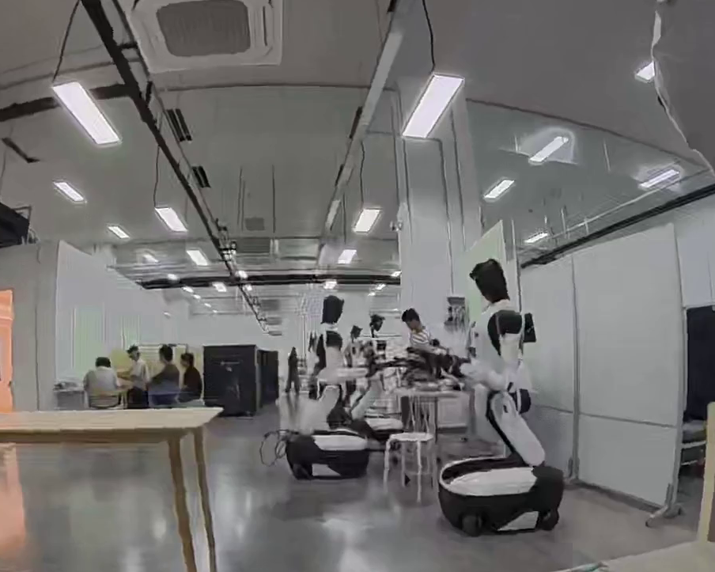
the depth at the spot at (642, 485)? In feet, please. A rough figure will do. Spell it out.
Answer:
Eight feet
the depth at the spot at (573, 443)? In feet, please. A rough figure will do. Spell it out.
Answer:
Ten feet
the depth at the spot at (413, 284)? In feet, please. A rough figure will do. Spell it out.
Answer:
Twenty feet
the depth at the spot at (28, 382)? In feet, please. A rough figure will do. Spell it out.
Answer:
Eighteen feet
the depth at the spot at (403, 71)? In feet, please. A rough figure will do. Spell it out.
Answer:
Twenty feet
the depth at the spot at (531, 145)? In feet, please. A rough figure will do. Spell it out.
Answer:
Twenty-five feet
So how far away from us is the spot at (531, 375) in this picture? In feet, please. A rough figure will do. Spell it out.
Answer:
Thirteen feet
